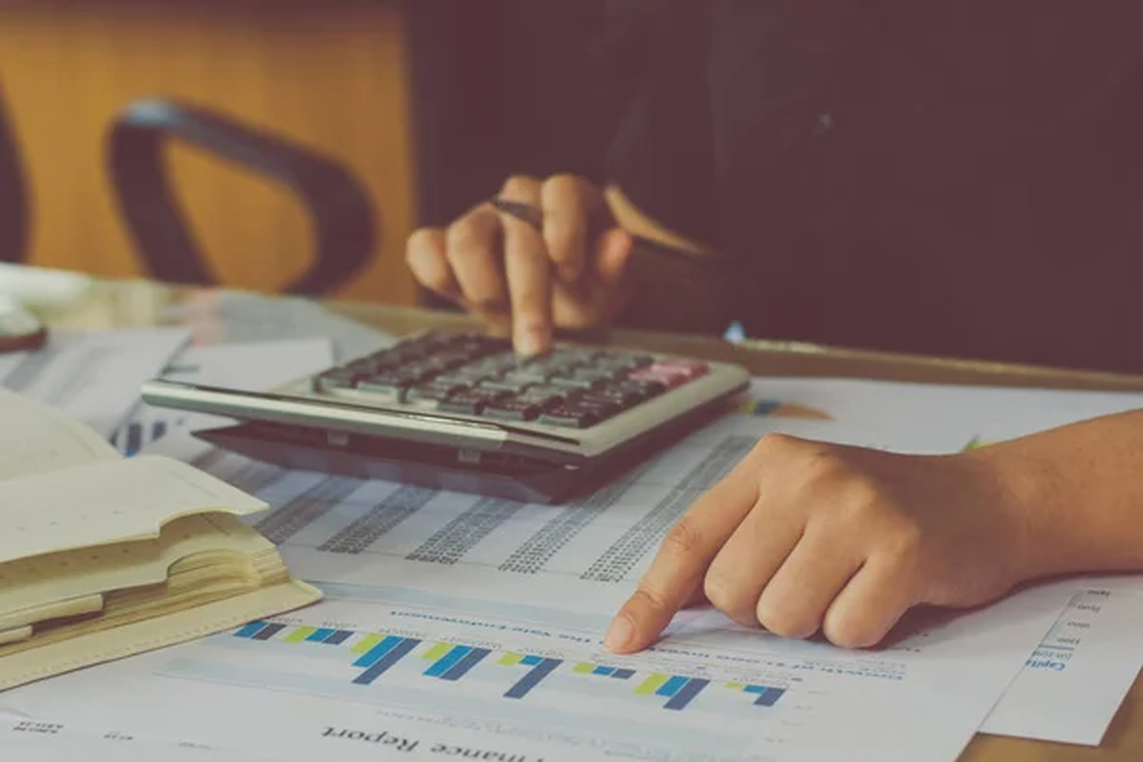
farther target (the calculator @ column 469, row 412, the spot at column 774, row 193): The spot at column 774, row 193
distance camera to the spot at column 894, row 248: 125.6 centimeters
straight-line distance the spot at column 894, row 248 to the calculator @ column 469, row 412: 42.8 centimeters
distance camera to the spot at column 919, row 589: 74.7 centimeters
